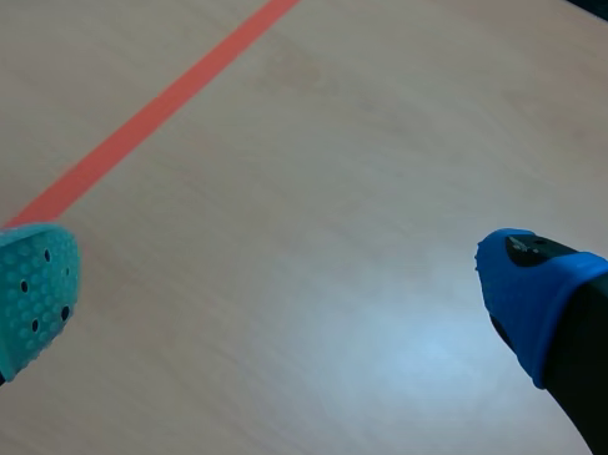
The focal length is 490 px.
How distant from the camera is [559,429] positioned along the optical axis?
0.965 ft

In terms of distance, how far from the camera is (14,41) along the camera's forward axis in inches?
15.33

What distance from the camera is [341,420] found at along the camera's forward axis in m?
0.281

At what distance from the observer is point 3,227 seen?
0.312m

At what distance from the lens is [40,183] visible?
331 millimetres

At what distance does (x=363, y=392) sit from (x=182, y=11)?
1.161 feet

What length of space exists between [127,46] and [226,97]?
95 millimetres

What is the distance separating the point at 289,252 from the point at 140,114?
158 millimetres

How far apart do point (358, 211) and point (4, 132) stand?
0.838ft

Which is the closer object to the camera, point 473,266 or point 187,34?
point 473,266

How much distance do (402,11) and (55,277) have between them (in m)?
0.462

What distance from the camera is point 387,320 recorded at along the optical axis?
31.6 centimetres

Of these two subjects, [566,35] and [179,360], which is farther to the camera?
[566,35]

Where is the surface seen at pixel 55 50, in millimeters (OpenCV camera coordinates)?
(-196, -140, 392)

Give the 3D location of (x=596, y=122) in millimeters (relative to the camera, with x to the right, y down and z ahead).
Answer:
(270, -97, 438)

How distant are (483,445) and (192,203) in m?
0.242

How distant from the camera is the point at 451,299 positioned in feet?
1.081

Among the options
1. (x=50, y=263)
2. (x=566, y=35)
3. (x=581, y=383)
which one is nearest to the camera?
(x=581, y=383)

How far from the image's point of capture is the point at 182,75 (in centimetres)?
39.8

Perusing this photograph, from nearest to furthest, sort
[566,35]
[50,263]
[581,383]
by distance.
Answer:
[581,383], [50,263], [566,35]

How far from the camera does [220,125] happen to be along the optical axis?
0.378 m

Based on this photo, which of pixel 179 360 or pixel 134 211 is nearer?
pixel 179 360

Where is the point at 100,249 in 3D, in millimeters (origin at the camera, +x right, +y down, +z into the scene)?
(-129, 14, 314)
